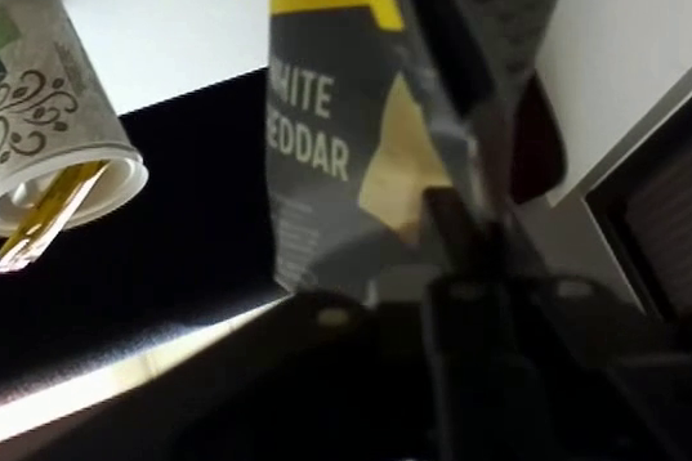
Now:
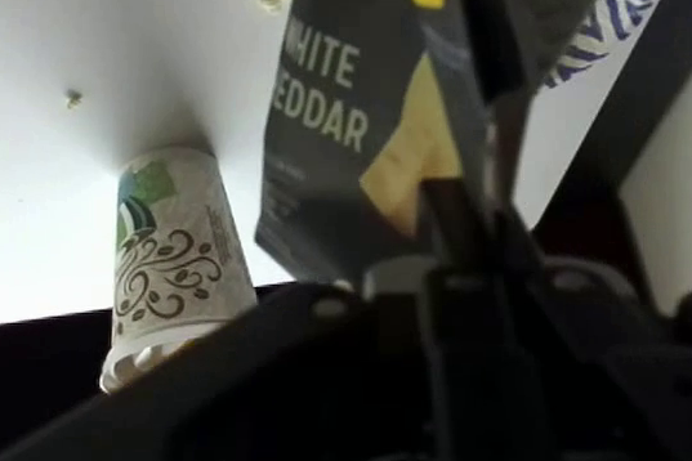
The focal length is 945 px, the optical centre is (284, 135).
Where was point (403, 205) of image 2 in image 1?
moved
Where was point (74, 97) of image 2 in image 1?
out of view
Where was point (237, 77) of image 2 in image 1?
out of view
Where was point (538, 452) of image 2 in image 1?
on the gripper
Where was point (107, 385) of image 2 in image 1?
out of view
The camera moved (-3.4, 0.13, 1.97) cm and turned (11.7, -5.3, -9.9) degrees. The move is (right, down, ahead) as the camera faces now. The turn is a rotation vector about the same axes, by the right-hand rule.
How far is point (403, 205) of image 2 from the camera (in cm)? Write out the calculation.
In image 1: it moved, so can't triangulate
Depth by eye ~ 16.3 cm
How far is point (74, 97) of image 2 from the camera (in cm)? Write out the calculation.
In image 1: out of view, so can't triangulate
Depth by eye ~ 48.5 cm
